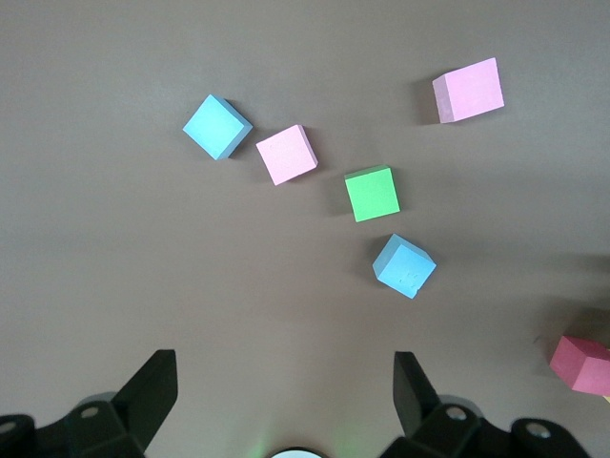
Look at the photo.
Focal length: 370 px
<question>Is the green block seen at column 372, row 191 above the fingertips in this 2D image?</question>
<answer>Yes.</answer>
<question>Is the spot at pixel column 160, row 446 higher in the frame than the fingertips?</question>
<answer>No.</answer>
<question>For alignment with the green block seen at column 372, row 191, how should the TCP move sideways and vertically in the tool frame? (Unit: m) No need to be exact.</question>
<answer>About 0.09m right and 0.09m up.</answer>
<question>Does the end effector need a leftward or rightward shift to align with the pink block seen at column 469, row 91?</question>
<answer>I'd say right.</answer>
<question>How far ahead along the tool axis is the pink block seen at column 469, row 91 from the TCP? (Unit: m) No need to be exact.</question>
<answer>About 0.31m along the axis.</answer>
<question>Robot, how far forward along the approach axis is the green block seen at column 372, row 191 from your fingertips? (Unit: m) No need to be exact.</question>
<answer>Estimated 0.34m.</answer>
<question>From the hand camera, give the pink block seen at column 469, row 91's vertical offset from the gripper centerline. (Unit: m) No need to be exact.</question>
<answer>Around 0.21m up, I think.</answer>
